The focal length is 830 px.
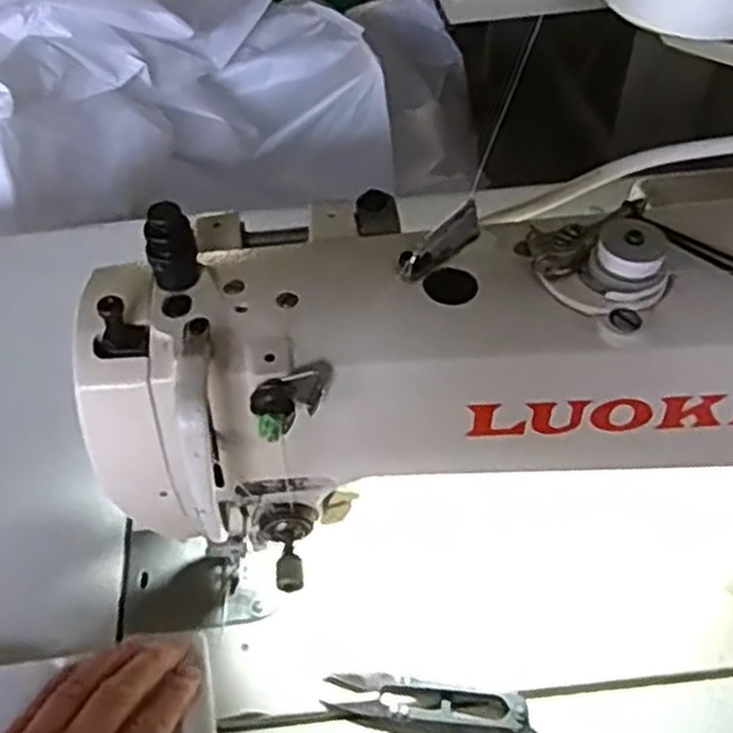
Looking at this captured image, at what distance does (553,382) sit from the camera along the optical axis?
1.058 feet

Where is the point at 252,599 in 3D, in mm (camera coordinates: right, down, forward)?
(-66, 131, 482)

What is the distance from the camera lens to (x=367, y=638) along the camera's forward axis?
1.532ft

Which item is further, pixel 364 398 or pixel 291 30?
pixel 291 30

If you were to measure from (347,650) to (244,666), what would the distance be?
0.055 meters

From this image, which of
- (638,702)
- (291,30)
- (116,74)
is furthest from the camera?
(291,30)

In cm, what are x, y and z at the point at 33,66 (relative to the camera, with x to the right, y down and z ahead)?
(-37.6, -33.9, 90.0)

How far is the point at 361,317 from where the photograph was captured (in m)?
0.322

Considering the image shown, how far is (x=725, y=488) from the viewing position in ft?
1.505

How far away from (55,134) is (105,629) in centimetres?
62.7

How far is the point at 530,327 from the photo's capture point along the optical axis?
12.59 inches

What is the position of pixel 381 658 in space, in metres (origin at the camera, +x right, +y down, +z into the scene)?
(0.007, 0.155, 0.459)

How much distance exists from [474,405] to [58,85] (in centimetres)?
80.0

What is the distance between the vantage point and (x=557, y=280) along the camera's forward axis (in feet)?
1.081

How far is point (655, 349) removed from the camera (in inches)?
12.52

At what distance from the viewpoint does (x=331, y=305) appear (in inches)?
12.79

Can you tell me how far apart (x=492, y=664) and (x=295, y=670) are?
0.342 feet

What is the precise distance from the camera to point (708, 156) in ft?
1.339

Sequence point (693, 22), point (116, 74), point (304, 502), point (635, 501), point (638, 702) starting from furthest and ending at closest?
point (116, 74)
point (693, 22)
point (635, 501)
point (638, 702)
point (304, 502)

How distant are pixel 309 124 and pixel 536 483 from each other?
726 mm

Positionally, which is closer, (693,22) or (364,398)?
(364,398)

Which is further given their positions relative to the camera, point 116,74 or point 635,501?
point 116,74

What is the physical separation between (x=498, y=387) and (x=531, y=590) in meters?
0.208
